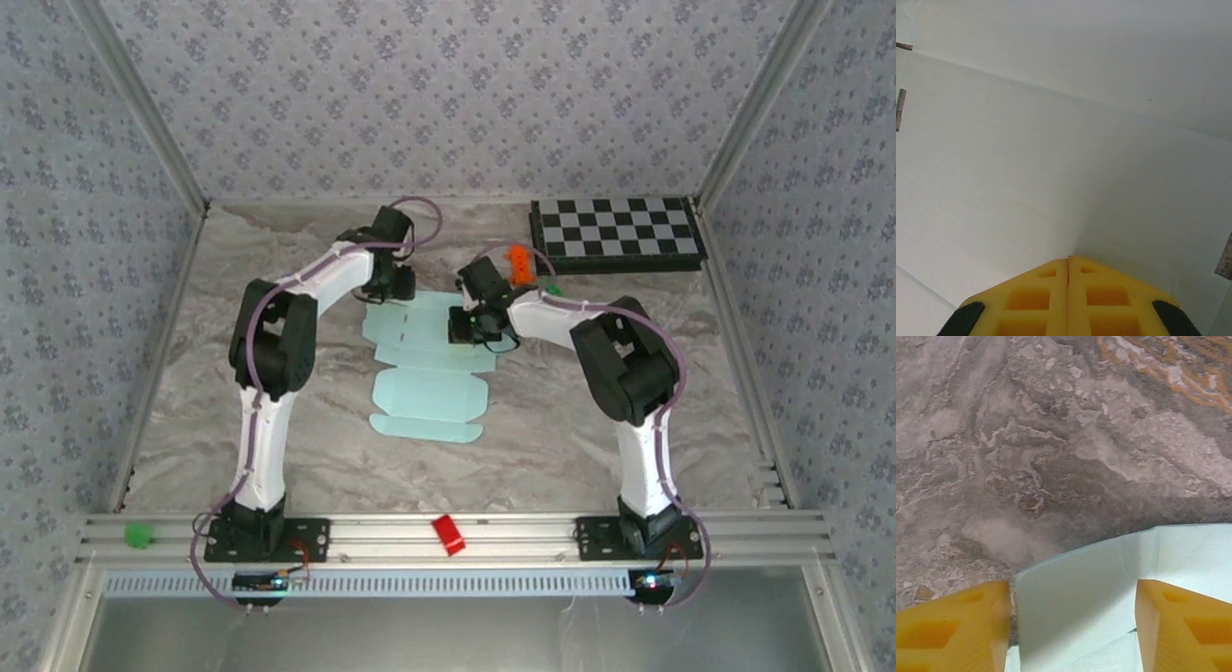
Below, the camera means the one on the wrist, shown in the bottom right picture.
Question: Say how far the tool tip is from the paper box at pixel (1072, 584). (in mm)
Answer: Approximately 6 mm

